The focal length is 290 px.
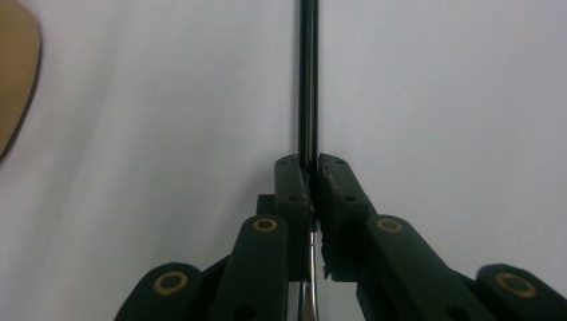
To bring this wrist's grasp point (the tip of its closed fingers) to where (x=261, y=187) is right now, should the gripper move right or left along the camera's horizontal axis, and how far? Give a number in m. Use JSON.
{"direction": "left", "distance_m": 0.019}

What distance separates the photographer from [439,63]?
118 millimetres

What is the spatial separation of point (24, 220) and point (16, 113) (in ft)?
0.141

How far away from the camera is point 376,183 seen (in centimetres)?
11.6

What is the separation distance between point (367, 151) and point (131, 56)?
104mm

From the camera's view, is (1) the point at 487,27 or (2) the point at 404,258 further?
(1) the point at 487,27

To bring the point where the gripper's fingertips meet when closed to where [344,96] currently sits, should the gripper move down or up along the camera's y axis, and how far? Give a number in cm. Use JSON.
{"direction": "up", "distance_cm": 3.3}

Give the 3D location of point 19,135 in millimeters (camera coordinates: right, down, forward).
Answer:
(-108, -10, 118)

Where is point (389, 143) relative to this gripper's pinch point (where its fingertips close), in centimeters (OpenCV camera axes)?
(3.3, -1.4, 0.3)

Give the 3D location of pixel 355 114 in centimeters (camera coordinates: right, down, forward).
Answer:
(2.9, -1.9, 11.7)

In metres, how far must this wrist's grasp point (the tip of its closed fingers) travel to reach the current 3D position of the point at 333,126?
0.023

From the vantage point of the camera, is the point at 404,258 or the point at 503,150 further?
the point at 503,150

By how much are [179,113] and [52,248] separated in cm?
7.5

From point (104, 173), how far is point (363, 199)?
103 mm

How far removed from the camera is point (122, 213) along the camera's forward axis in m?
0.117

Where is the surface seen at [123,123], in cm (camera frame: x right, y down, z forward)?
(-6.6, -1.5, 11.8)

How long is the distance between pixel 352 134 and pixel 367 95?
0.056ft

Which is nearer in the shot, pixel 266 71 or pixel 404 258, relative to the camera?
pixel 404 258

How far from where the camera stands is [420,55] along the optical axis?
0.118m

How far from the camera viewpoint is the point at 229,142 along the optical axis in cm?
11.8

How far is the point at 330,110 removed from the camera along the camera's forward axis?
11.7 centimetres

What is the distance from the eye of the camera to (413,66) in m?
0.118

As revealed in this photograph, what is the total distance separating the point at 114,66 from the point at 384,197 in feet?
0.402

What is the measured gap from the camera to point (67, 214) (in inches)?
4.62

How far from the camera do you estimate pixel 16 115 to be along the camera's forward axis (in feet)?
0.365
